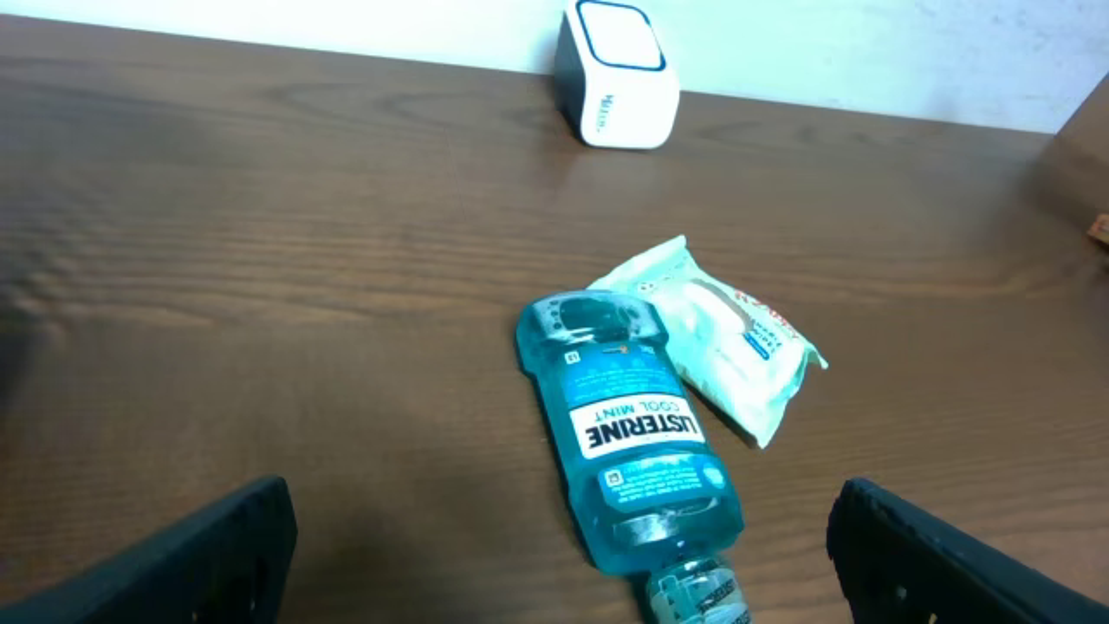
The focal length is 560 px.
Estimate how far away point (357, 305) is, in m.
0.301
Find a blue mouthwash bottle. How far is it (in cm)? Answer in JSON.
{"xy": [648, 484], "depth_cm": 21.5}
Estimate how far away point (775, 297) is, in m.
0.388
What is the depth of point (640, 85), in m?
0.463
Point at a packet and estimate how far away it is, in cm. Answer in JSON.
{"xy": [740, 354], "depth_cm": 28.6}
